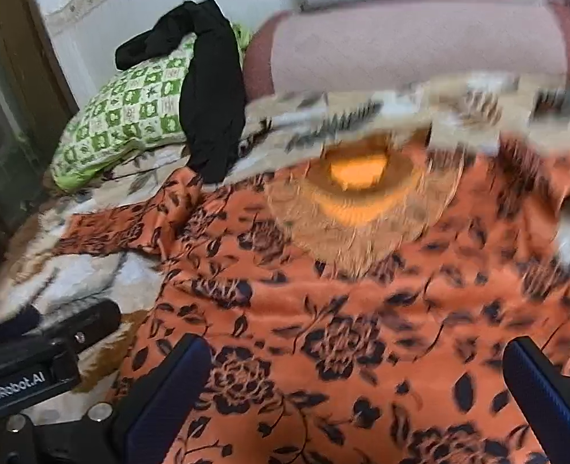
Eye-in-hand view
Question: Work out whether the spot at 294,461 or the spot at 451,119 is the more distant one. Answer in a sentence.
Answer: The spot at 451,119 is more distant.

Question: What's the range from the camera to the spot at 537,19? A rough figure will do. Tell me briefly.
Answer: Somewhere near 48 centimetres.

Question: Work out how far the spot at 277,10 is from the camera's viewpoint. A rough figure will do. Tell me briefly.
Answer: Depth: 86 centimetres.

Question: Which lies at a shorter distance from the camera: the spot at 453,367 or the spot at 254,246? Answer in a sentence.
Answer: The spot at 453,367 is closer to the camera.

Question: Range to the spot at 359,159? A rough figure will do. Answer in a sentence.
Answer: I'd estimate 47 centimetres.

